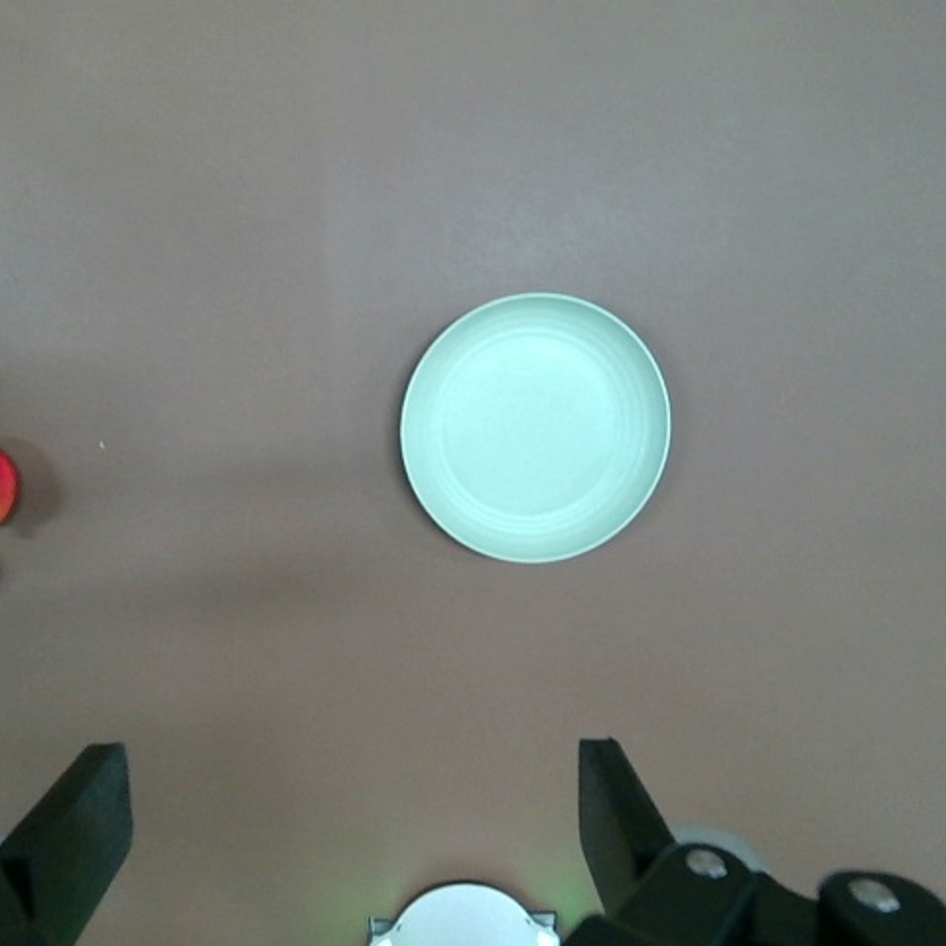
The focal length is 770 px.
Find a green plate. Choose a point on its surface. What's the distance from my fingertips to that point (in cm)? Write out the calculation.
Where the fingertips would meet: at (354, 753), depth: about 16.4 cm
Green plate: at (539, 414), depth: about 65.4 cm
Forward = object depth - fingertip depth = 65.4 - 16.4 = 49.0 cm
Right of the fingertips: about 12.5 cm
Down from the fingertips: about -11.2 cm
Distance = sqrt(forward^2 + right^2 + down^2) = sqrt(49.0^2 + 12.5^2 + (-11.2)^2) = 51.8 cm
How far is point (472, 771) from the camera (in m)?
0.721
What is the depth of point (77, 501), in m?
0.676
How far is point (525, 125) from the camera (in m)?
0.618
